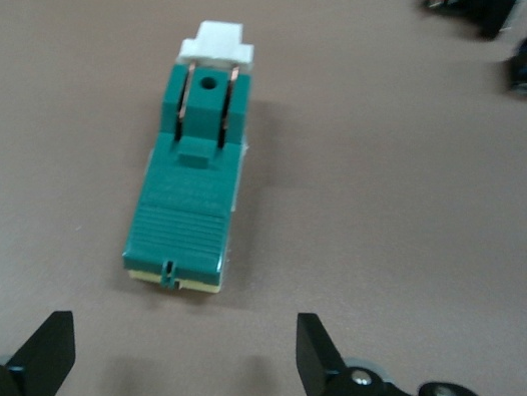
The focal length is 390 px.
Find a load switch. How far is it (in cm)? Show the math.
Pixel: (191, 194)
Endpoints: (153, 146), (242, 163)
Size in the image = √((242 − 153)² + (163 − 146)²) = 91 px
Physical size ≈ 4.4 cm
Distance = focal length × physical size ÷ size in the image = 390 × 4.4 ÷ 91 = 18.9 cm
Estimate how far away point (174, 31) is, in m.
0.285
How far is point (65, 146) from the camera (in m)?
0.229
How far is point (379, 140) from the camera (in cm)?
24.0
